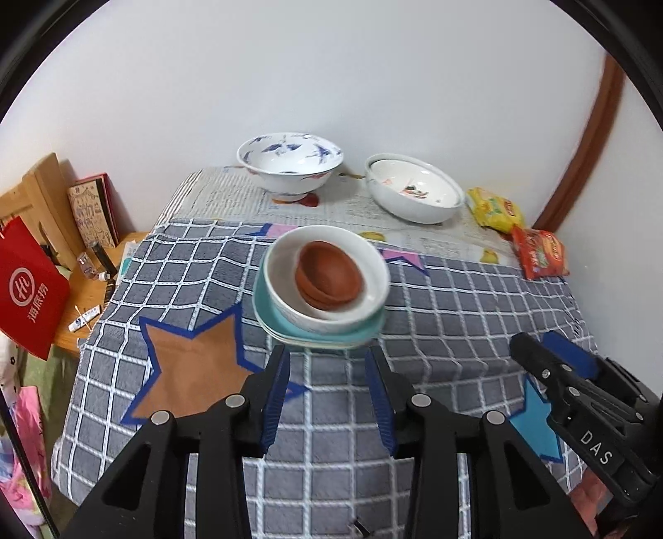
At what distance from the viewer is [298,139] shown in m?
0.436

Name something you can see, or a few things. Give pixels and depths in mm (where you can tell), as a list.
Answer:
- blue-patterned bowl (290, 170)
- newspaper (352, 205): 440 mm
- teal plate (272, 321): 243 mm
- checked cloth (456, 332): 306 mm
- white bowl (290, 290): 243 mm

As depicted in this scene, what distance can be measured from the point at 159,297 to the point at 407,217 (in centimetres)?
39.2

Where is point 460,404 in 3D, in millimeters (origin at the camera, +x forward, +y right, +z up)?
(245, 154, -134)

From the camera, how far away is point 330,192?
45.9cm

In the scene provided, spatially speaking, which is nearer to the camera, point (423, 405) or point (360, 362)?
point (423, 405)

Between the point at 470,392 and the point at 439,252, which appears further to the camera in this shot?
the point at 439,252

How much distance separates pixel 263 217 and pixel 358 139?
266mm

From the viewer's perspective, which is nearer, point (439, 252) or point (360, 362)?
point (360, 362)

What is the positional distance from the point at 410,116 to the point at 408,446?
55.3cm

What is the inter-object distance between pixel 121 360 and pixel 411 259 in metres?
0.406

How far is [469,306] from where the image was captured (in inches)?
13.19

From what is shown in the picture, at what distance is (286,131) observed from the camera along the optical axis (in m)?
0.439

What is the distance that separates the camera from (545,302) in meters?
0.366

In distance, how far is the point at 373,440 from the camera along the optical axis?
0.214m

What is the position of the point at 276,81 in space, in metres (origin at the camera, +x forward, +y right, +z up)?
(0.354, -0.095, 0.390)

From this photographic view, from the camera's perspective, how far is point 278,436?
0.678 feet

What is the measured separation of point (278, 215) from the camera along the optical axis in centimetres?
39.4
